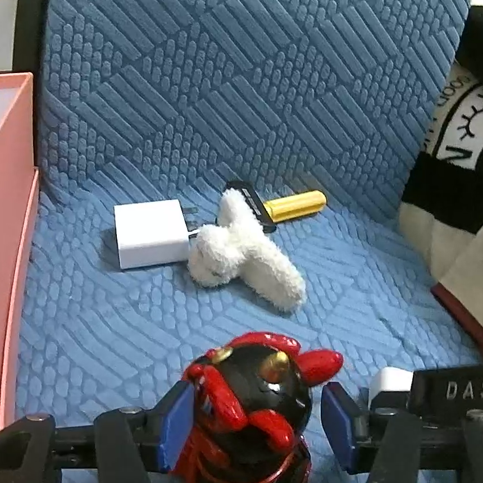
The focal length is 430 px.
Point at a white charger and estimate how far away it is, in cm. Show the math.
Pixel: (152, 231)
Edge pixels: (116, 238), (187, 229)
Size in pixels = √((187 − 116)² + (238 − 229)²) = 72 px
Physical size ≈ 5.1 cm
Distance = focal length × physical size / size in pixels = 430 × 5.1 / 72 = 30.5 cm
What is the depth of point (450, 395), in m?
0.143
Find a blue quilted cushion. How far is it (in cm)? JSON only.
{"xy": [283, 66], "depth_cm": 31.6}
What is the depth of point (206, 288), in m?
0.305
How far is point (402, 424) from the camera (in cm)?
9.7
